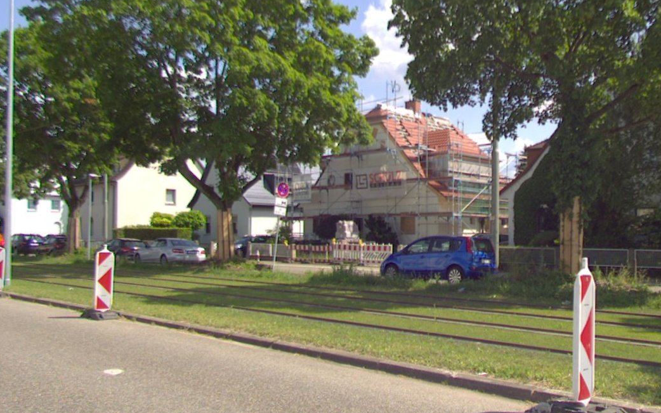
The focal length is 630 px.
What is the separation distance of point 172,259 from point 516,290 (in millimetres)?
20348

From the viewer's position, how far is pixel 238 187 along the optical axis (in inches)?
1075

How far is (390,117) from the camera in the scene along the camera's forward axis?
42.1 m

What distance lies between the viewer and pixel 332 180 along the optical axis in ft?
145

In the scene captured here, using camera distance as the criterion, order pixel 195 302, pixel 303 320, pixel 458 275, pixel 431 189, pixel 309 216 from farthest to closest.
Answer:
1. pixel 309 216
2. pixel 431 189
3. pixel 458 275
4. pixel 195 302
5. pixel 303 320

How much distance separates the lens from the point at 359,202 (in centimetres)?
4187

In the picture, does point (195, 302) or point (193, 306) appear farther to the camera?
point (195, 302)

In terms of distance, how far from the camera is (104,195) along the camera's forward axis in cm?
5592

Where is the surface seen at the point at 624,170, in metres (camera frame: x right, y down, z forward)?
(10.80, -1.31, 22.07)

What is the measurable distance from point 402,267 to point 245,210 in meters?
33.0

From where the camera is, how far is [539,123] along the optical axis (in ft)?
68.2

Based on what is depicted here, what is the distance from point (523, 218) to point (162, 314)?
2407 cm

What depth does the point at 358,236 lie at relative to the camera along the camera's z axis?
37473mm

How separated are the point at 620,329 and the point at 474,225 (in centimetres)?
2974

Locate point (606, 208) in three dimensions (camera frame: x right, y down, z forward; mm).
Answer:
(11246, 77, 24603)

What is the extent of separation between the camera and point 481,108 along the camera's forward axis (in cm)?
1902

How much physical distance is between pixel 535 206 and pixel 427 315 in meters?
21.4

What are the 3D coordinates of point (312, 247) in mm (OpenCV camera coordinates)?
(-1071, 2623, 41864)

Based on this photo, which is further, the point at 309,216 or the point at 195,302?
the point at 309,216

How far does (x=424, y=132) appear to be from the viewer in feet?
122

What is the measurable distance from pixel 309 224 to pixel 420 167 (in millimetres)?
10505

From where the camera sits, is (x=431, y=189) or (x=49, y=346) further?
(x=431, y=189)

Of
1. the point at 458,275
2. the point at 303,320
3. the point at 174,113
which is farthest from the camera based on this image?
the point at 174,113
